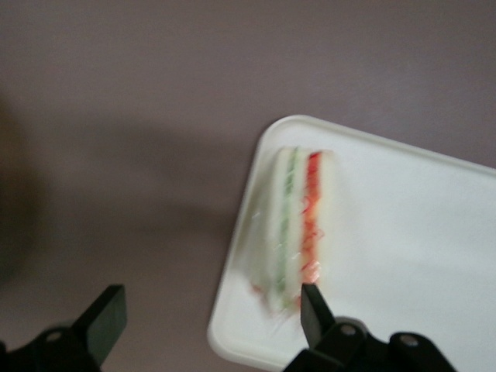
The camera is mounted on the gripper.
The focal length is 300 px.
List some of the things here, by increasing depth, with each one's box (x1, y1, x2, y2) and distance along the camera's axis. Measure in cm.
1. wrapped sandwich: [252, 148, 333, 312]; 24.1 cm
2. white tray: [208, 115, 496, 372]; 30.2 cm

